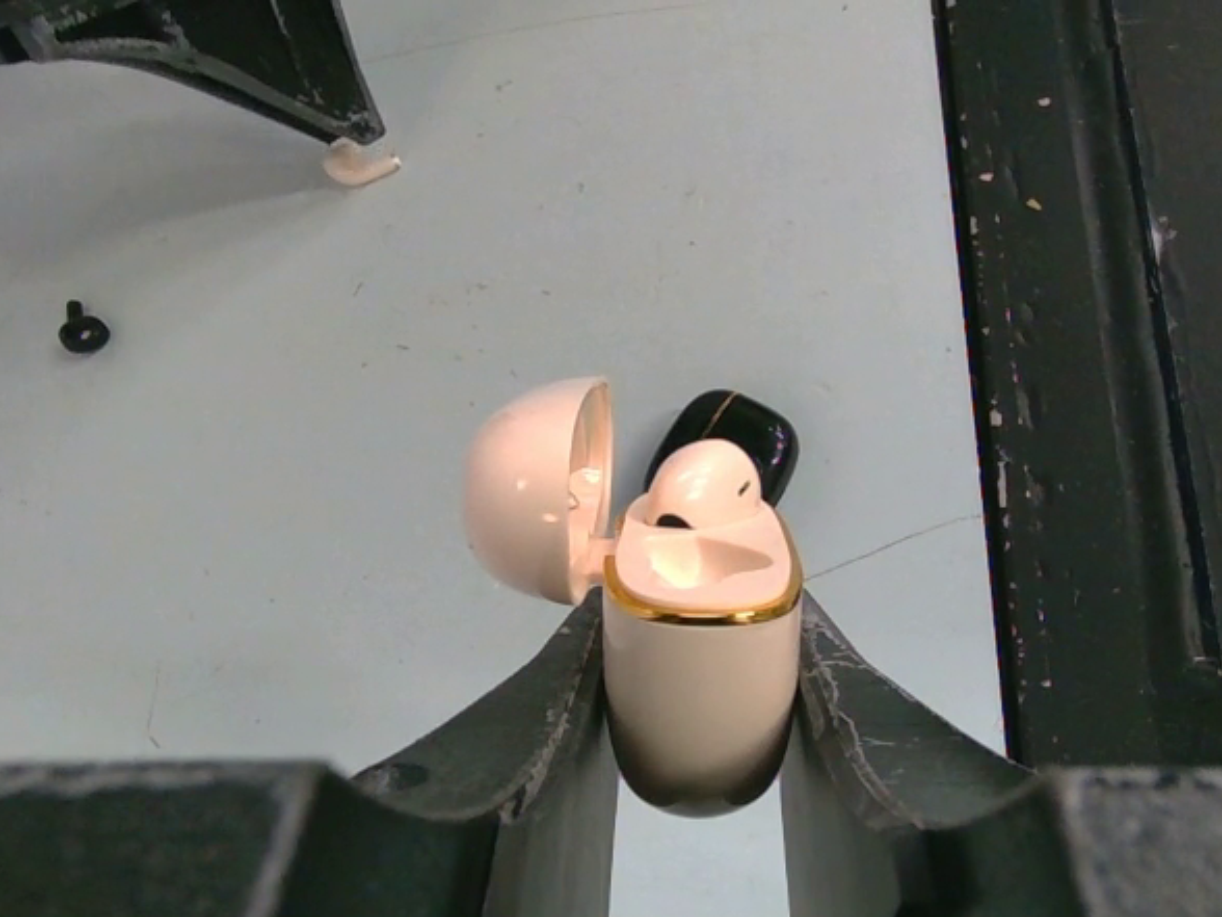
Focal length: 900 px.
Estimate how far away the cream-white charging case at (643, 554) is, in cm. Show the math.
Actual size ≈ 5.0 cm
Edge pixels: (534, 391), (781, 759)
Apparent size = √((781 - 534)² + (759 - 391)²) = 443 px
Depth = focal length · actual size / apparent size = 900 · 5.0 / 443 = 10.2 cm
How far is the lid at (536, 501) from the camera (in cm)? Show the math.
Actual size ≈ 2.3 cm
Edge pixels: (533, 594), (541, 386)
Apparent size = √((541 - 533)² + (594 - 386)²) = 208 px
Depth = focal length · actual size / apparent size = 900 · 2.3 / 208 = 10.0 cm
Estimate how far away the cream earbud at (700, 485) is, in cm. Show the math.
Actual size ≈ 1.5 cm
Edge pixels: (650, 495), (758, 474)
Apparent size = √((758 - 650)² + (495 - 474)²) = 110 px
Depth = focal length · actual size / apparent size = 900 · 1.5 / 110 = 12.3 cm
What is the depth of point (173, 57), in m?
0.296
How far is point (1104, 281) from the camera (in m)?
0.311
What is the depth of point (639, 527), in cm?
11.3
